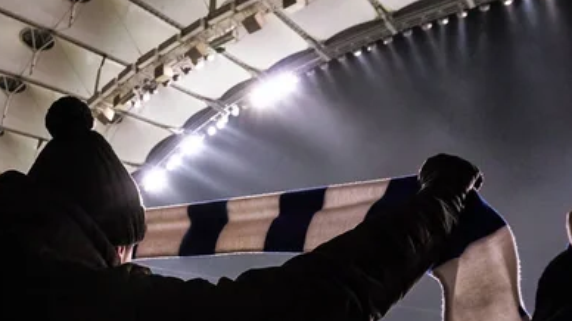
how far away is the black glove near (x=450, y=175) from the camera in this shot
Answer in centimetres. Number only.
150.2
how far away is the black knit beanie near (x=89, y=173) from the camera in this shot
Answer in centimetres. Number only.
134.5
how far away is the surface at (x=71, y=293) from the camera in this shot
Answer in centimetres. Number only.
115.9
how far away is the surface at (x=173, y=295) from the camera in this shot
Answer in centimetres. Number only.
113.9
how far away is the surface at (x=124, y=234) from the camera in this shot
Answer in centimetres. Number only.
137.8
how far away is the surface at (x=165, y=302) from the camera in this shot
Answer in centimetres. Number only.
113.0
